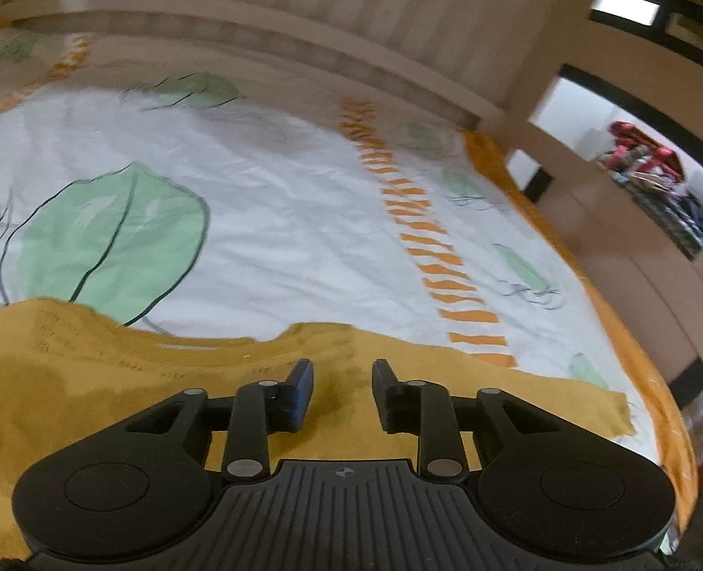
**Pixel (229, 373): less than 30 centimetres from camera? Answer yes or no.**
yes

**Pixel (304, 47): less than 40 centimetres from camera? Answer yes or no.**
no

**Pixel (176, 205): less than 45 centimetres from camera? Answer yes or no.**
yes

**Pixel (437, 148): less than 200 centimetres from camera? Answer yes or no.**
yes

